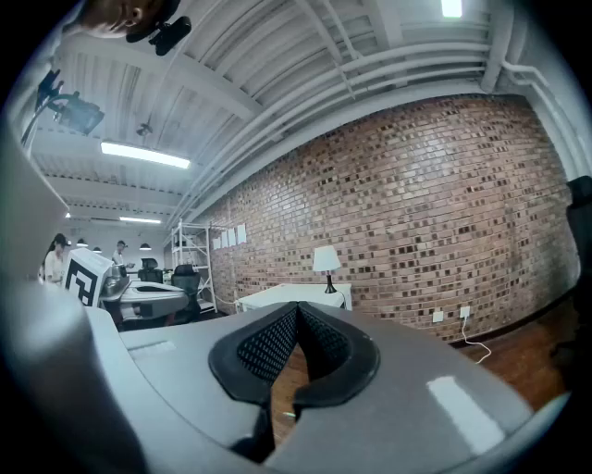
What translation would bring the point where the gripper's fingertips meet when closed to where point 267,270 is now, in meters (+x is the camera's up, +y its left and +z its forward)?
(-0.426, 0.379, 1.654)

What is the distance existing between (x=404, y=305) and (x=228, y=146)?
261.0cm

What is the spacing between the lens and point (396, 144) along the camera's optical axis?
995mm

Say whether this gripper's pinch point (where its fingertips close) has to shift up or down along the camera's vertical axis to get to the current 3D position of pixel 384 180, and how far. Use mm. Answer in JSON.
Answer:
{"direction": "up", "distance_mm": 520}

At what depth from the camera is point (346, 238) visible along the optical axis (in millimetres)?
1242

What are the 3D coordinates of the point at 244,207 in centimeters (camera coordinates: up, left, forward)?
(41.2, 82.9, 209.3)

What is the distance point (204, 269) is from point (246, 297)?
7.571 ft

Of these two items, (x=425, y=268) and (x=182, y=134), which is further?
(x=182, y=134)

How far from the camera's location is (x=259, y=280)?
1.843 m

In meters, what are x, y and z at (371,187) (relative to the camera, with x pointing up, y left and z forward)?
(0.418, -0.663, 1.132)

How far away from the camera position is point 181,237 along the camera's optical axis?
2248 mm

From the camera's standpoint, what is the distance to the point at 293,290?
127.9 centimetres

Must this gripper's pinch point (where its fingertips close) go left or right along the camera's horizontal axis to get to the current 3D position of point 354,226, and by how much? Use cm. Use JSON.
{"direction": "right", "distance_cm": 52.5}

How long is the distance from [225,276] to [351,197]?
243.4 cm

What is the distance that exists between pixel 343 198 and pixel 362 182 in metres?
0.226

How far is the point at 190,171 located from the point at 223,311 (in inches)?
118.58

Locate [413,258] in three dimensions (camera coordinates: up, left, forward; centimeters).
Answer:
(-19.9, -93.0, 92.6)

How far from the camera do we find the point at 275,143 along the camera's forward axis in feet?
5.916

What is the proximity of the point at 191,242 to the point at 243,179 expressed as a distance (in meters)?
1.758

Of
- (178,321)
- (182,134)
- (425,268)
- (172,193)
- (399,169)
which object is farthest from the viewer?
(172,193)

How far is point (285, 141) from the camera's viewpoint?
1699 millimetres

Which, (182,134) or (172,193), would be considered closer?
(182,134)

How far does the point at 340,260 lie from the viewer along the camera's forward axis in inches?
49.66

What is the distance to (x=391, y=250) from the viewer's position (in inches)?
40.34

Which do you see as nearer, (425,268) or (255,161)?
(425,268)

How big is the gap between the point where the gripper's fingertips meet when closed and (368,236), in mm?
1204

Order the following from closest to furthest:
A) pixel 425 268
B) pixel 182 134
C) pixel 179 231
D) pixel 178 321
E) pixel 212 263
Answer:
pixel 425 268 < pixel 178 321 < pixel 182 134 < pixel 179 231 < pixel 212 263
